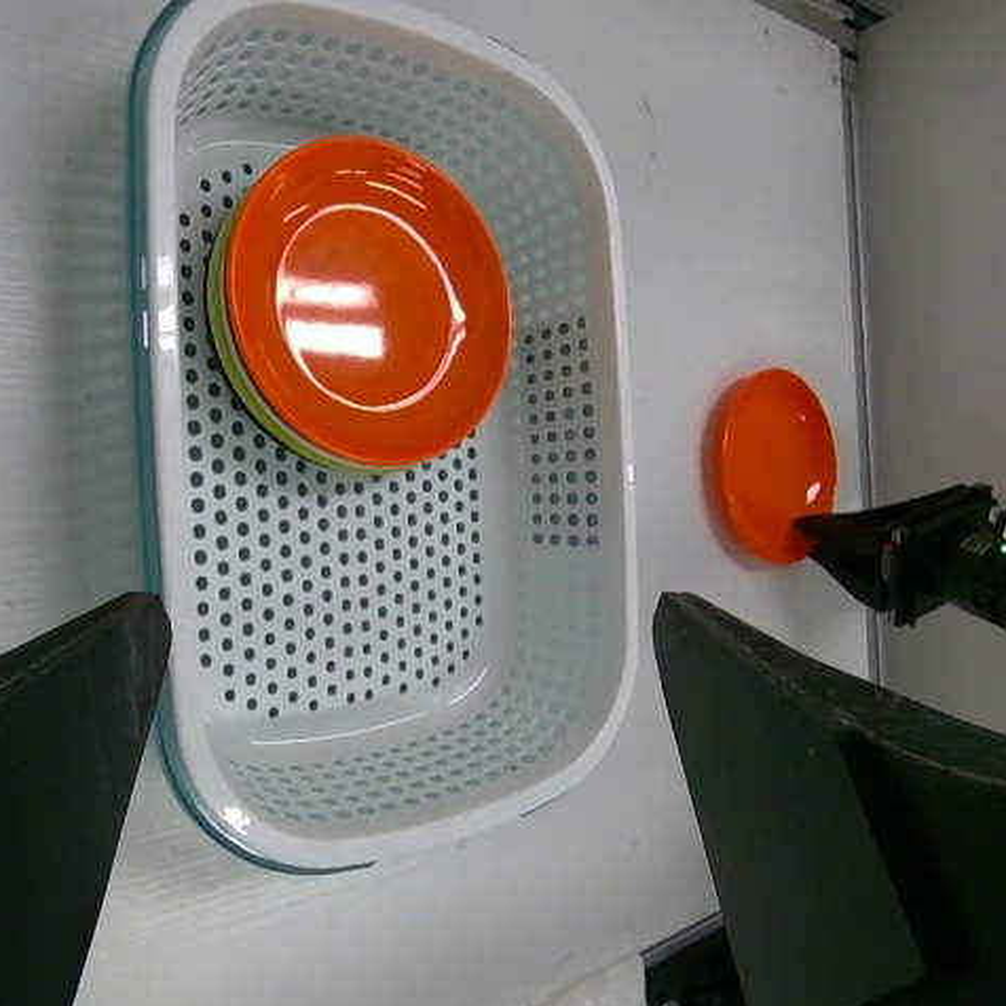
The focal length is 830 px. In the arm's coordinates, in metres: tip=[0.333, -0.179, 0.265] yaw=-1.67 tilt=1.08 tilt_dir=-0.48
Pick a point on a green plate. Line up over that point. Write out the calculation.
Green plate: pixel (239, 392)
Where the gripper would land: (90, 590)
Offset right in the image ≈ 0.053 m
Offset up in the image ≈ 0.087 m
Image right, in the arm's axes = (cos(yaw), sin(yaw)) = (cos(-1.67), sin(-1.67)) = (-0.099, -0.995)
Image up, in the arm's axes = (-sin(yaw), cos(yaw)) = (0.995, -0.099)
Move = offset right × image right + offset up × image up = 0.053 × (-0.099, -0.995) + 0.087 × (0.995, -0.099) = (0.081, -0.061) m
Target = tip + move = (0.333, -0.179) + (0.081, -0.061) = (0.414, -0.240) m
Length of the move = √(0.081² + (-0.061)²) = 0.101 m
Already lined up (within 0.02 m)? 0.101 ≥ 0.02, so no
